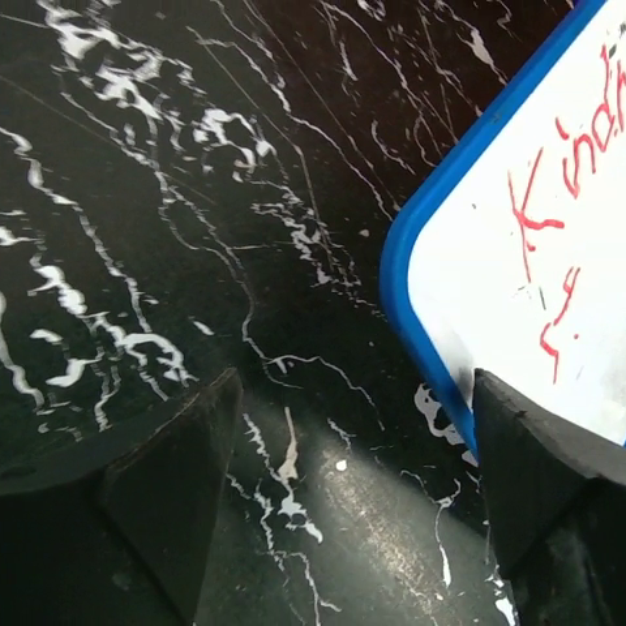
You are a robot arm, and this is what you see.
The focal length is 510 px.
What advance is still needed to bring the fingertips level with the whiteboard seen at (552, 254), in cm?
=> 4.6 centimetres
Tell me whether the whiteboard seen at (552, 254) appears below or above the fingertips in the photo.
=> above
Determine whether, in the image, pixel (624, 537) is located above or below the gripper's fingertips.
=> below
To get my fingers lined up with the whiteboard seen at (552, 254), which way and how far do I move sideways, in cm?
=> 6.7 centimetres right
